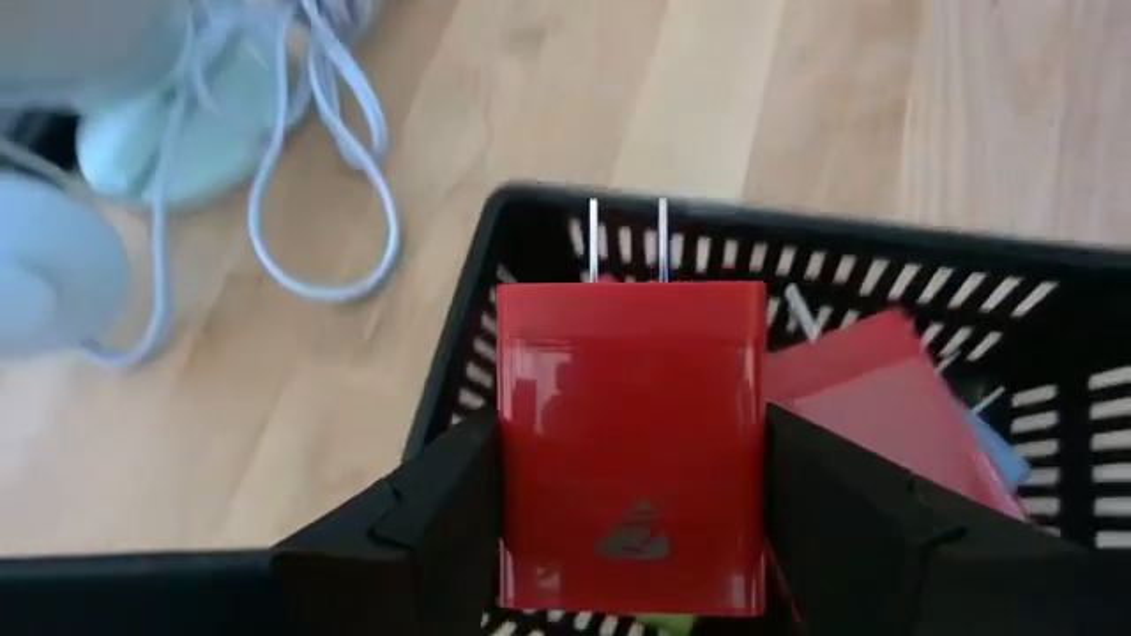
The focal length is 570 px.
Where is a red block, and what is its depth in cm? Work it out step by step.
Pixel: (630, 359)
Edge pixels: (504, 449), (762, 449)
Span in pixels = 762 - 504 = 258 px
True span ≈ 4.1 cm
Depth = focal length * true span / span in pixels = 570 * 4.1 / 258 = 9.1 cm
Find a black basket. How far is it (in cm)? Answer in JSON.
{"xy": [1015, 302], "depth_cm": 13.2}
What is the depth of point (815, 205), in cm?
19.4
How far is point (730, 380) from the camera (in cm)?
8.9
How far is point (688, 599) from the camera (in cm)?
9.0
